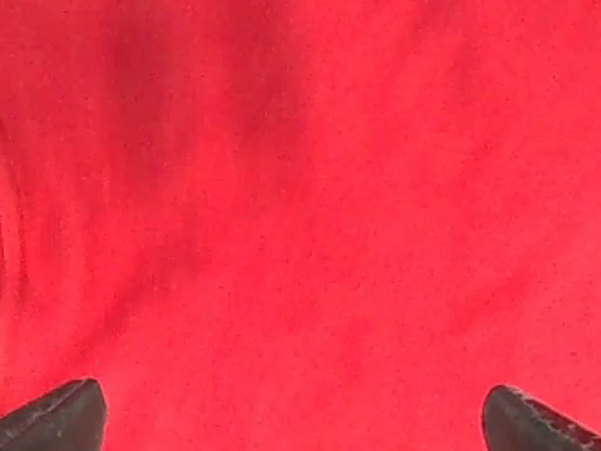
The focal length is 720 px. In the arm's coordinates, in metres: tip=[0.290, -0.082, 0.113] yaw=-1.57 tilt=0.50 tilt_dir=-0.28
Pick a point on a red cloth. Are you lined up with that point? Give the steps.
Red cloth: at (318, 156)
Spot straight below the gripper: (252, 261)
Error right in the image ≈ 0.021 m
Error up in the image ≈ 0.035 m
Image right, in the arm's axes = (cos(yaw), sin(yaw)) = (cos(-1.57), sin(-1.57)) = (0.001, -1.000)
Image up, in the arm's axes = (-sin(yaw), cos(yaw)) = (1.000, 0.001)
Move = error right · image right + error up · image up = 0.021 · (0.001, -1.000) + 0.035 · (1.000, 0.001) = (0.035, -0.021) m
New position = tip + move = (0.290, -0.082) + (0.035, -0.021) = (0.325, -0.103) m
Length of the move = √(0.035² + (-0.021)²) = 0.041 m
Lined up (within 0.02 m)? 0.041 ≥ 0.02, so no
